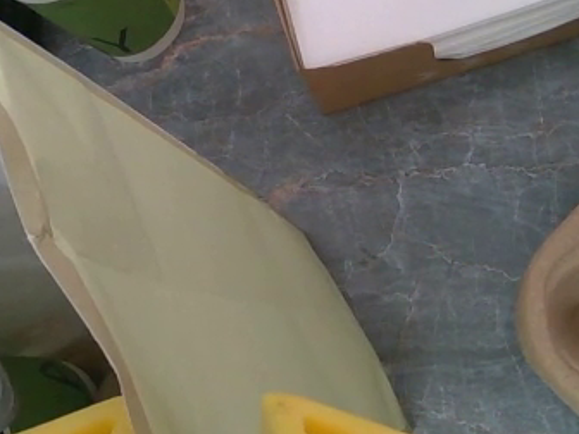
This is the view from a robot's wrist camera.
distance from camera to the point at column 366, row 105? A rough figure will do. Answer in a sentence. The point at column 366, row 105 is at a depth of 36 centimetres.
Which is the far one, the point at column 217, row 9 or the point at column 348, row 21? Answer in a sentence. Of the point at column 217, row 9 and the point at column 348, row 21, the more distant from the viewpoint is the point at column 217, row 9.
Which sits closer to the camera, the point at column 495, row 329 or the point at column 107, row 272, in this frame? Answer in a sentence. From the camera's viewpoint, the closer of the point at column 495, row 329 and the point at column 107, row 272 is the point at column 107, row 272.
